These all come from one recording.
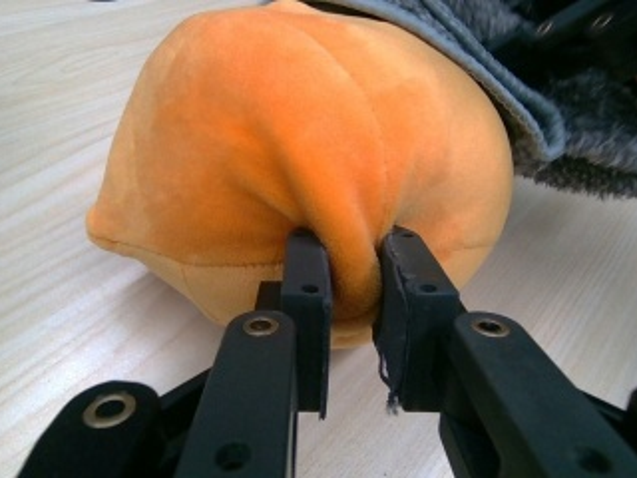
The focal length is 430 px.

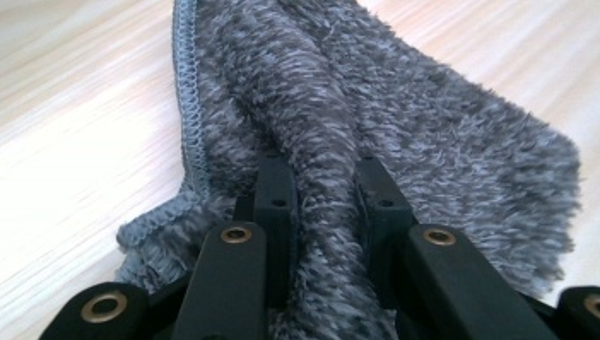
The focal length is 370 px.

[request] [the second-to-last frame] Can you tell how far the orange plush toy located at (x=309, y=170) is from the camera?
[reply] It's roughly 8.9 cm from the lens.
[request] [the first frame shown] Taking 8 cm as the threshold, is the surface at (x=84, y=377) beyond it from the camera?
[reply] Yes
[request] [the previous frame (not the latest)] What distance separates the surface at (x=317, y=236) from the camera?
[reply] The camera is 9.6 cm from the surface at (x=317, y=236).
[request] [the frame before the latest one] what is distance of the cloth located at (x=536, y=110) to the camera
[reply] 15.2 cm.
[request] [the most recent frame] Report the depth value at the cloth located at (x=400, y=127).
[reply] Maybe 12.6 cm.
